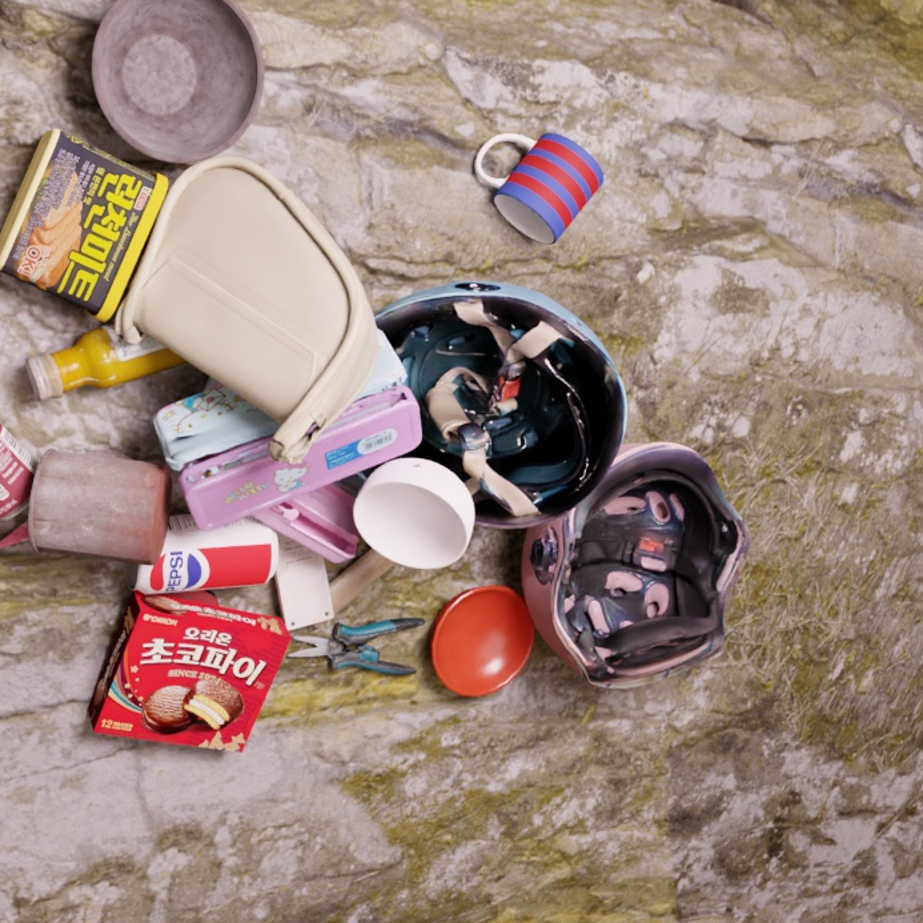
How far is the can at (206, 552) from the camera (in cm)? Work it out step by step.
Endpoints: (137, 566), (278, 559)
Physical size ≈ 13.0 cm
Size in pixels = √((278 - 137)² + (566 - 559)²) = 141 px
Focal length ≈ 1220 px
Depth = focal length · physical size / size in pixels = 1220 · 13.0 / 141 = 112.5 cm
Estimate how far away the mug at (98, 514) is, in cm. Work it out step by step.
Endpoints: (27, 507), (167, 507)
Physical size ≈ 12.0 cm
Size in pixels = 167 - 27 = 140 px
Depth = focal length · physical size / size in pixels = 1220 · 12.0 / 140 = 104.6 cm
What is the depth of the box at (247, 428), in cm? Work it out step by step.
Endpoints: (167, 465), (405, 372)
Physical size ≈ 21.8 cm
Size in pixels = √((405 - 167)² + (465 - 372)²) = 256 px
Depth = focal length · physical size / size in pixels = 1220 · 21.8 / 256 = 103.9 cm
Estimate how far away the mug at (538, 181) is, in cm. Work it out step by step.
Endpoints: (486, 141), (578, 214)
Physical size ≈ 11.3 cm
Size in pixels = √((578 - 486)² + (214 - 141)²) = 117 px
Depth = focal length · physical size / size in pixels = 1220 · 11.3 / 117 = 117.8 cm
